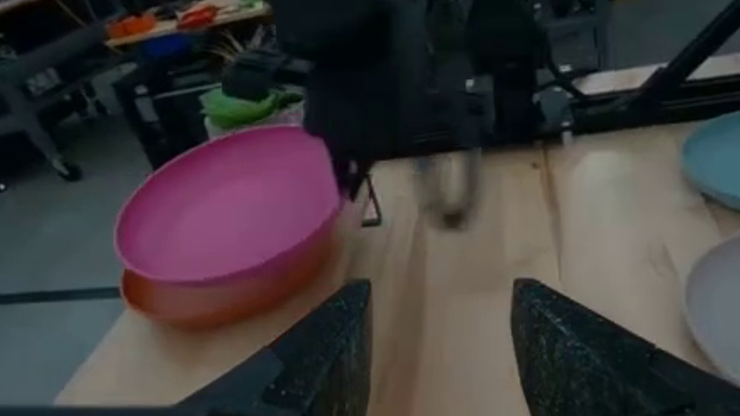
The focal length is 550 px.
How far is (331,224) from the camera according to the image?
1.497 ft

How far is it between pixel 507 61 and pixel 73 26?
3.771 meters

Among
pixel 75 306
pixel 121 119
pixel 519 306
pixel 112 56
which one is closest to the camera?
pixel 519 306

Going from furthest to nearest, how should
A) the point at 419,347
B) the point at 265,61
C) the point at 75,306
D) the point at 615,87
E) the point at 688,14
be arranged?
the point at 688,14 → the point at 75,306 → the point at 615,87 → the point at 419,347 → the point at 265,61

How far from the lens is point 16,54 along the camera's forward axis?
3.352 m

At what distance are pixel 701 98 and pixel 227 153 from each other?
532 mm

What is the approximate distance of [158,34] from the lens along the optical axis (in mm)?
2890

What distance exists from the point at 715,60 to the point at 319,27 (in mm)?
653

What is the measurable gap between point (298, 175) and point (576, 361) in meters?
0.466

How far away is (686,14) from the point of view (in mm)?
3203

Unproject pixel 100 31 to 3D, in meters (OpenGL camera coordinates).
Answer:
(-1.691, 1.115, -3.551)

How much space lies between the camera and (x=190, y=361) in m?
0.417

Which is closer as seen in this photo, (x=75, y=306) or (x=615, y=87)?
(x=615, y=87)

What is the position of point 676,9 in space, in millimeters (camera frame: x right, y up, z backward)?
(1909, 1239, -3296)

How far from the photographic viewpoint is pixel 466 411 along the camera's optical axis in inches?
14.36

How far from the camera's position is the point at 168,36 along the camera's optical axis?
2.881 m

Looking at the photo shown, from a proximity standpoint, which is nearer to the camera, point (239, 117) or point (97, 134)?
point (239, 117)

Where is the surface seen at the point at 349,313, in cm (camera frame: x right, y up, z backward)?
(-0.3, -1.7, -8.8)

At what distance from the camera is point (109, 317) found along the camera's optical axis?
2.110 m

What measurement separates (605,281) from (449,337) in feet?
0.443

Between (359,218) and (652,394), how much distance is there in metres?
0.529

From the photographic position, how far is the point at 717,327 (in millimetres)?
368

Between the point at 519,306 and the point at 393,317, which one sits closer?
the point at 519,306
